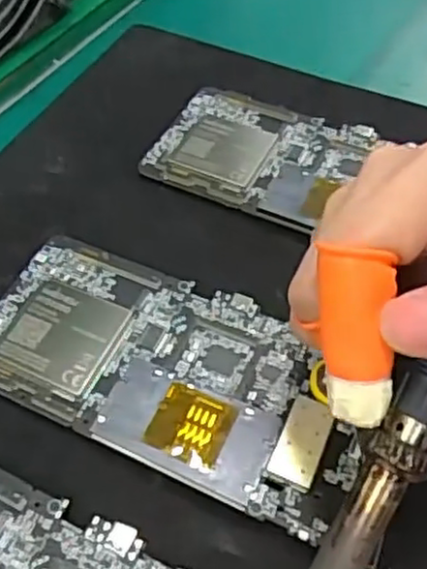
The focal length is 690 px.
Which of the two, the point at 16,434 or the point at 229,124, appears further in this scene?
the point at 229,124

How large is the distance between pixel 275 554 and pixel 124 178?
174 mm

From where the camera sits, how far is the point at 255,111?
1.113 feet

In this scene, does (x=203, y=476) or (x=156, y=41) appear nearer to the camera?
(x=203, y=476)

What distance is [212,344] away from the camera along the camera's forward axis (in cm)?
25.7

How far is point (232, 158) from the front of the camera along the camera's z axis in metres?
0.32

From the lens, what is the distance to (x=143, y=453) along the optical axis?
22.8cm

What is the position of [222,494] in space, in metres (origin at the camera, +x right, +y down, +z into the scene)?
(0.002, 0.065, 0.221)

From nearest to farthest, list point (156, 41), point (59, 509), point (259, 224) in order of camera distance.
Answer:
point (59, 509), point (259, 224), point (156, 41)

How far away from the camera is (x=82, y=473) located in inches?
9.01

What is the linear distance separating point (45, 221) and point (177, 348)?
91mm

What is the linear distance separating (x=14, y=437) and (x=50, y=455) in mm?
15

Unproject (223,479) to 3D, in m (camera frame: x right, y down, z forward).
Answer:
(0.002, 0.061, 0.223)

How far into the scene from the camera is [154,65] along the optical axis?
370 mm

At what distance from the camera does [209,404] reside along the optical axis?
23.9 centimetres

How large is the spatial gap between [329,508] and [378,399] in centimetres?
6.1

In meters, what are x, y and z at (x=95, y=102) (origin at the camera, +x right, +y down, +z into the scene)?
(-0.062, -0.096, 0.349)

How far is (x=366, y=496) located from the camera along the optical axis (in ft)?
0.61

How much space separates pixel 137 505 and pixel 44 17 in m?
0.28

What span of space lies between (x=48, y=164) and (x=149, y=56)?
0.328ft

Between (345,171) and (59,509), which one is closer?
(59,509)

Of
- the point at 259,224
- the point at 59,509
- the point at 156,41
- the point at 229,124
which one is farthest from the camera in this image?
the point at 156,41

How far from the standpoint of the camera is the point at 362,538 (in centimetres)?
18.7
